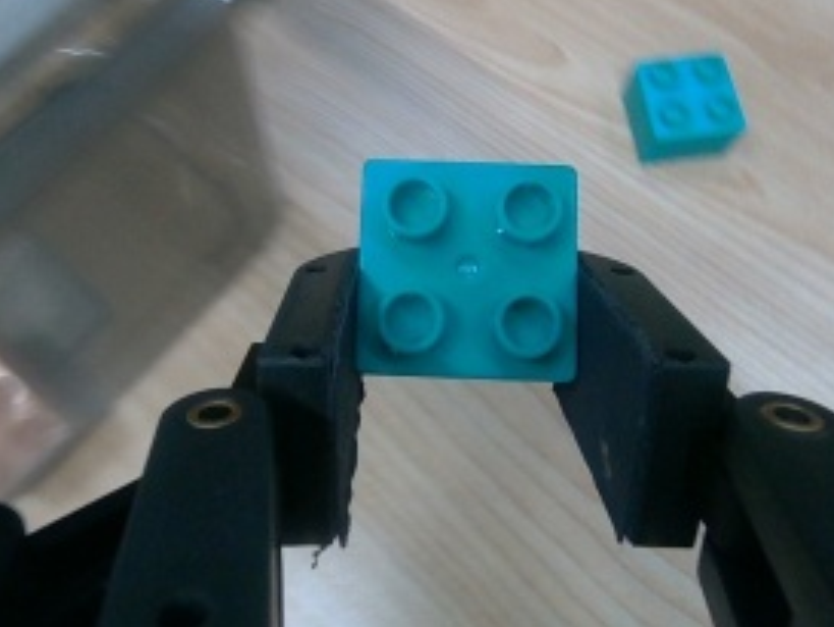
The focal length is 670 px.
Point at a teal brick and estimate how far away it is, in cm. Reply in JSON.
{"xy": [465, 295], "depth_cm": 10.1}
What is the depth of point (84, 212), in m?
0.245
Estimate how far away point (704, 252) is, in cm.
23.0
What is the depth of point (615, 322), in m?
0.084
